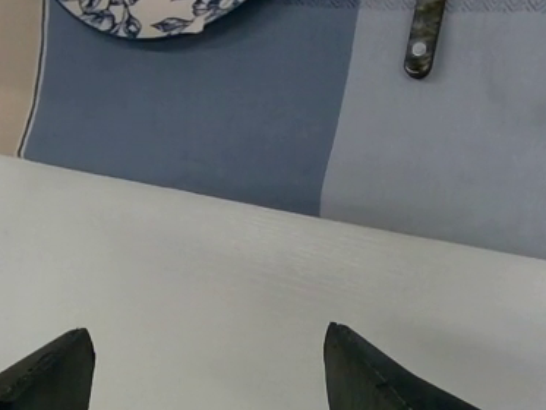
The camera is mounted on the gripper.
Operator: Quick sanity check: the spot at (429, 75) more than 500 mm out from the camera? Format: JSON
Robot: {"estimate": false}
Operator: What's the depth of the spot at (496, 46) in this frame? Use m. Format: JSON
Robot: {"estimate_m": 0.272}
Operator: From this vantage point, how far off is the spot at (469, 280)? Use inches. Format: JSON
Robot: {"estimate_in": 11.0}
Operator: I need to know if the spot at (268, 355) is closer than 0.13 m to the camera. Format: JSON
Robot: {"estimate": false}
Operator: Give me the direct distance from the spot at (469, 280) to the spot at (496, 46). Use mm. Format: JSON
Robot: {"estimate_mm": 106}
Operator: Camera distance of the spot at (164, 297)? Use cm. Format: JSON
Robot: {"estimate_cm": 35.0}
